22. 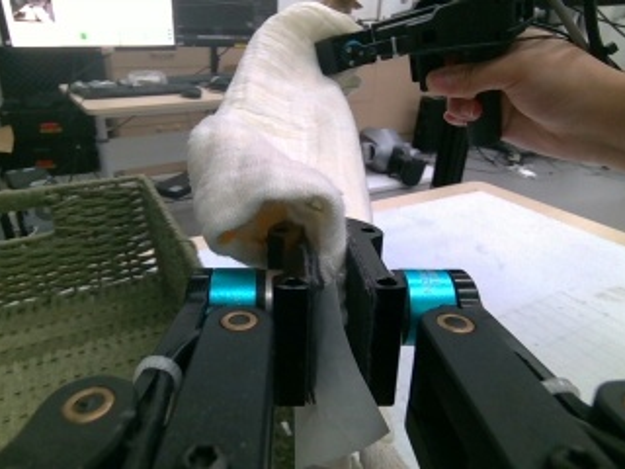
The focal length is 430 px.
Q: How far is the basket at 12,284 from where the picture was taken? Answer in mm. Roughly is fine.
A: 376 mm.
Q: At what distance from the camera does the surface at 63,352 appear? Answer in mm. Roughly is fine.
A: 343 mm.
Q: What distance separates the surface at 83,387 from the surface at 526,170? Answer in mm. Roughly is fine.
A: 3456 mm.
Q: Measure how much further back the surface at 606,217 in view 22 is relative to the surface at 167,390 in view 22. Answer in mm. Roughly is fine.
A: 2355 mm.
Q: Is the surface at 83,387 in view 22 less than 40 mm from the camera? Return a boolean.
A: False
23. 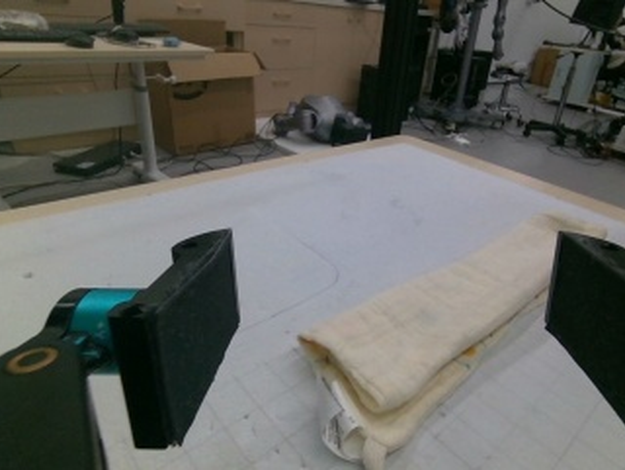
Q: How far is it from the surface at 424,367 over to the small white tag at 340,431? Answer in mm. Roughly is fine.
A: 57 mm.
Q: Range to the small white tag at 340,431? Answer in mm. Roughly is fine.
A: 206 mm.
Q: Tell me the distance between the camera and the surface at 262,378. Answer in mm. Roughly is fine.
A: 242 mm.
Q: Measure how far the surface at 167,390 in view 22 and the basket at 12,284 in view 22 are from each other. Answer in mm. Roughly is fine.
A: 410 mm.
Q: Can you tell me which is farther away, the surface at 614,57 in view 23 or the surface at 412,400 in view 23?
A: The surface at 614,57 in view 23.
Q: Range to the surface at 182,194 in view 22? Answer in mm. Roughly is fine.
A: 2321 mm.
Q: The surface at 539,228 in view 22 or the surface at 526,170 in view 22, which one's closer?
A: The surface at 539,228 in view 22.
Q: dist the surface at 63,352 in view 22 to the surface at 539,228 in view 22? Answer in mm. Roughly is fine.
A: 636 mm.
